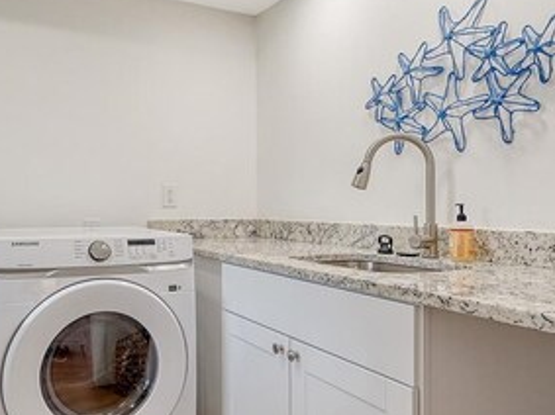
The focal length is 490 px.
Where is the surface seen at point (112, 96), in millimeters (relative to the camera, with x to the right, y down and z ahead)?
(-794, -528, 2252)

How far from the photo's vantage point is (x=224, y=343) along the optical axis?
5.82 feet

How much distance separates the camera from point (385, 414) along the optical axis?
1.10 meters

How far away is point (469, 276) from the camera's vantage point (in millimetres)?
1243

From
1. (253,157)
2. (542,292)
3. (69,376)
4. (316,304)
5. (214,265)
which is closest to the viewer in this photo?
(542,292)

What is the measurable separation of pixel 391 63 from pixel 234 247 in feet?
3.02

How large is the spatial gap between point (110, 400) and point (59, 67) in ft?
4.75

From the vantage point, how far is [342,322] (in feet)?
3.99

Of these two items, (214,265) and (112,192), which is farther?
(112,192)

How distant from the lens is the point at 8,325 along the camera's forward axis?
141 cm

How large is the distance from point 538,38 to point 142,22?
1701mm

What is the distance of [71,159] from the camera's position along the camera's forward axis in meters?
2.16

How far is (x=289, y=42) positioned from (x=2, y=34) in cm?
131

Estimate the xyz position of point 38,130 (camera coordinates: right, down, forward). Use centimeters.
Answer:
(-108, -35, 208)

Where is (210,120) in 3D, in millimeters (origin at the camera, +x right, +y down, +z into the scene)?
(-362, -456, 2524)

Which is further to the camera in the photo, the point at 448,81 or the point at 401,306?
the point at 448,81

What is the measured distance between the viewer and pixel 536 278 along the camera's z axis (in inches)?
47.7

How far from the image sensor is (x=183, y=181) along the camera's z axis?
244cm

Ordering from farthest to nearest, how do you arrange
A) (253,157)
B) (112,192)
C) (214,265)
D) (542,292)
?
1. (253,157)
2. (112,192)
3. (214,265)
4. (542,292)

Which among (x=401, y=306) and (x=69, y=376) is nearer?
(x=401, y=306)

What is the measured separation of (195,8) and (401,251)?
5.26 feet

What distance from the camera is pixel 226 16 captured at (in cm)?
257

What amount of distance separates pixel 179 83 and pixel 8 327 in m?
1.46
